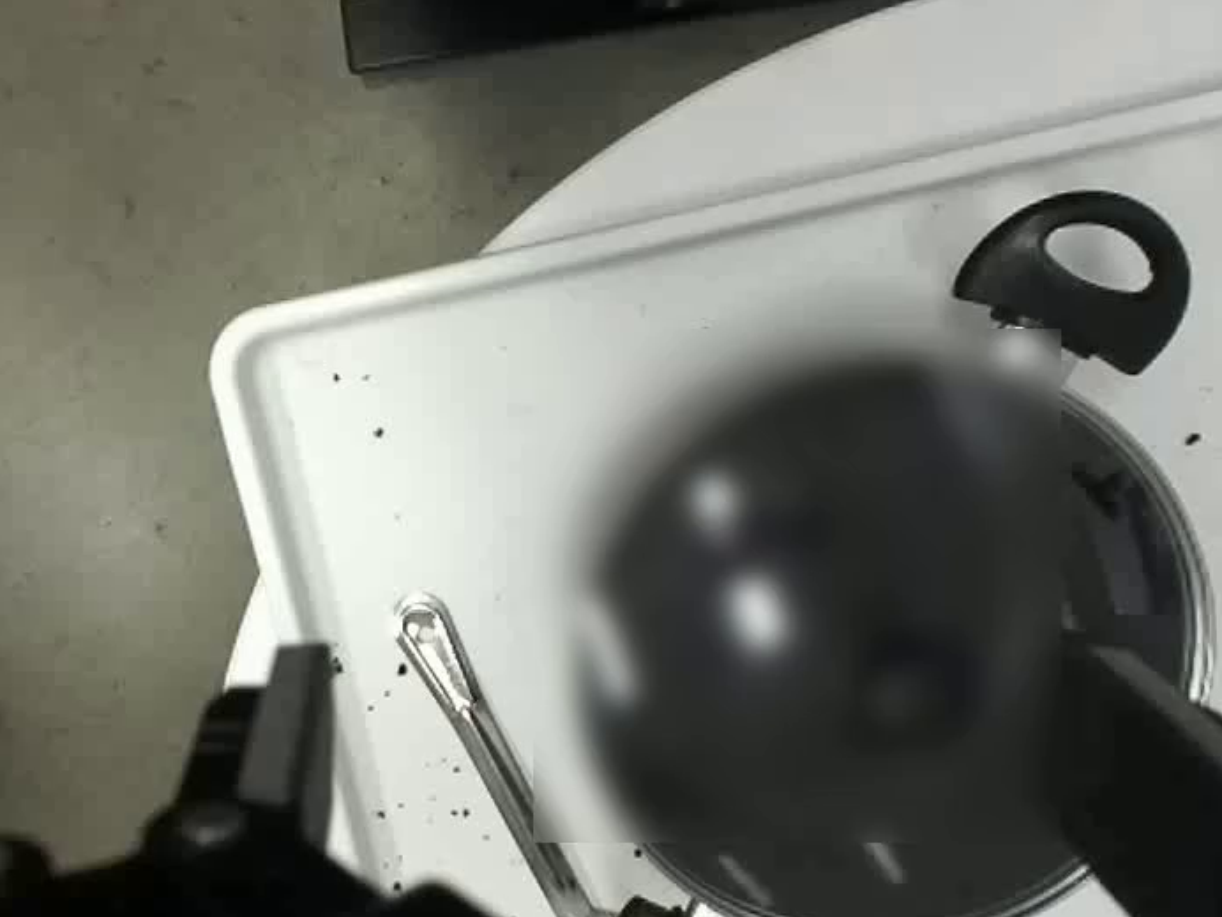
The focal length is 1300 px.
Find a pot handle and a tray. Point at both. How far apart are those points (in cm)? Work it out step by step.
Pot handle: pixel (1152, 306), depth ≈ 49.2 cm
Tray: pixel (470, 458), depth ≈ 64.2 cm
Offset across the image ≈ 25.9 cm
Depth offset = 64.2 − 49.2 = 15.0 cm
Distance = √(offset across the image² + depth offset²) = √(25.9² + 15.0²) = 29.9 cm
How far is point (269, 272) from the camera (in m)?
1.444
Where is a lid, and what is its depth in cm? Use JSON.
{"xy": [862, 891], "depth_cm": 56.9}
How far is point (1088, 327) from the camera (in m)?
0.495
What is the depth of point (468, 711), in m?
0.667
